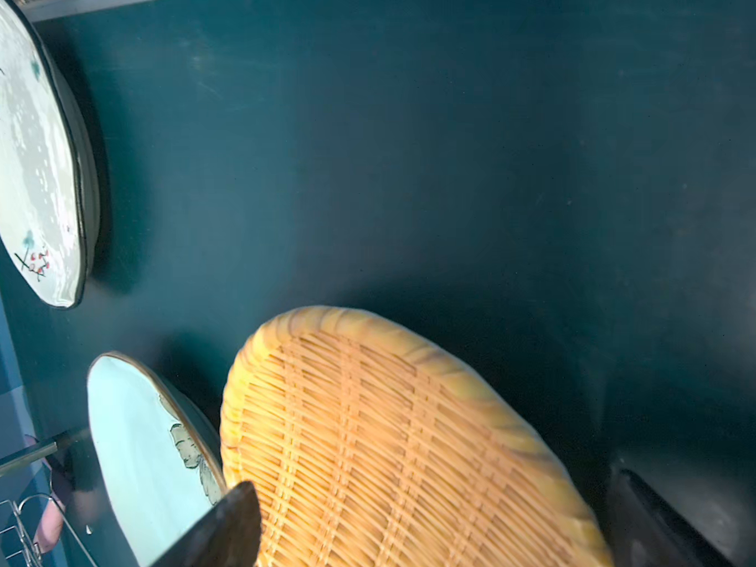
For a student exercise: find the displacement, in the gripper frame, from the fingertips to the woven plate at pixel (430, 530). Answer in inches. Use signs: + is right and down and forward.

0.1, 1.9, 0.9

